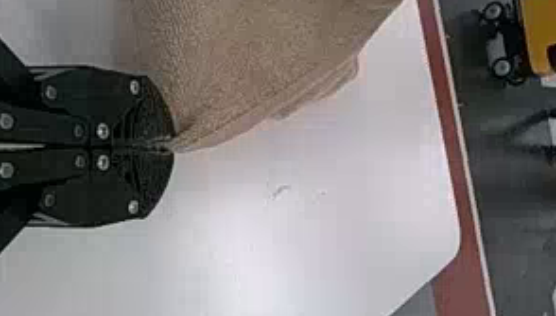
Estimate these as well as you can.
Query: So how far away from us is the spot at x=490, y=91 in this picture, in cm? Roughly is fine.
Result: That's 368 centimetres.
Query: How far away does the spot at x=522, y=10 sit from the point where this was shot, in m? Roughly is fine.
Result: Roughly 3.41 metres.
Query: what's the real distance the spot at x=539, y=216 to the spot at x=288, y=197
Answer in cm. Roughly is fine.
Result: Estimated: 510 centimetres.
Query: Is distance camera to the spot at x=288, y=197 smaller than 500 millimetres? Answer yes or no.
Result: yes
